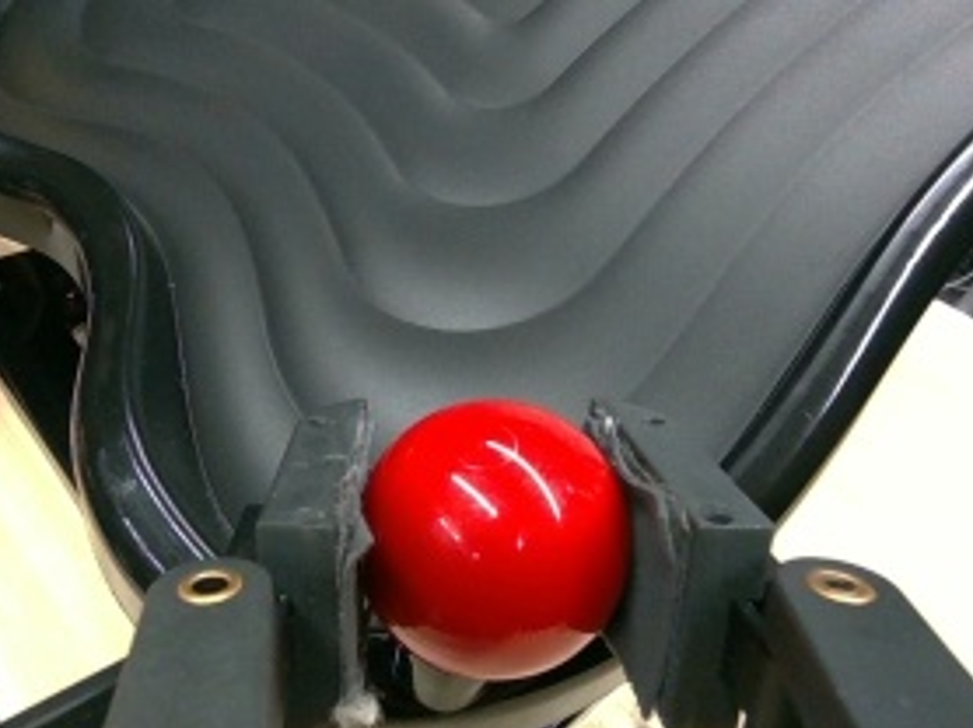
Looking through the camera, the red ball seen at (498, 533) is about 8.3 centimeters away.
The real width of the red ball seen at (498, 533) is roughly 2.9 centimeters.
